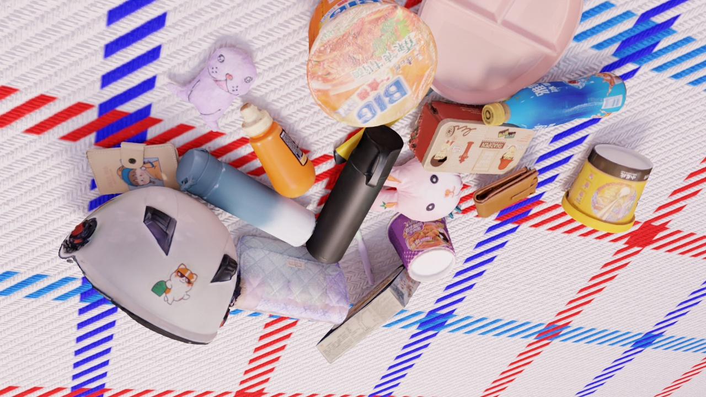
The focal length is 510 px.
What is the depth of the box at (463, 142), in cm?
75.2
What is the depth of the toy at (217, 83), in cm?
63.8
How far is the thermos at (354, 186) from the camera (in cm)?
76.4
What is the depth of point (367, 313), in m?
0.878
